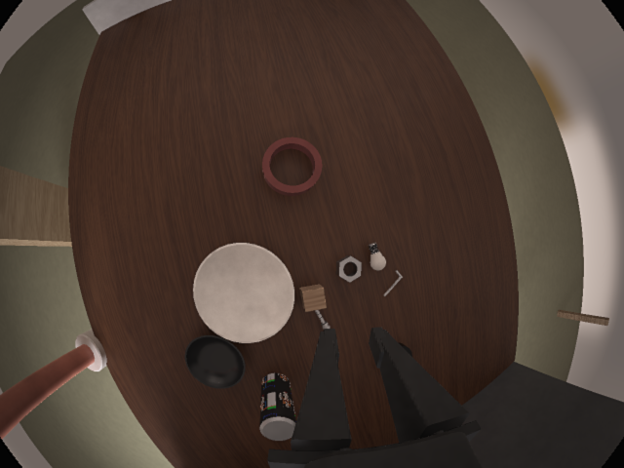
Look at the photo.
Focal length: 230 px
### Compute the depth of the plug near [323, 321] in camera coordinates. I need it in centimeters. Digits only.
38.0

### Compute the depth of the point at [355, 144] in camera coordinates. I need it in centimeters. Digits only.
41.6

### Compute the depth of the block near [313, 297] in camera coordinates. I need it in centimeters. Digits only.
35.4

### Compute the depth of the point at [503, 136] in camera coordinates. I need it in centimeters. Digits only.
147.7

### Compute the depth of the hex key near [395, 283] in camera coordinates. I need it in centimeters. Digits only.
41.1

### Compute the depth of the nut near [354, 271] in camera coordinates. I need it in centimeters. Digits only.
39.3

